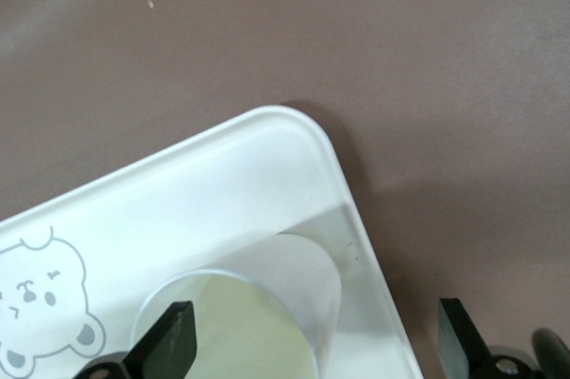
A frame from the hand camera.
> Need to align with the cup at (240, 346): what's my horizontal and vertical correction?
1.4 inches to the left and 1.2 inches down
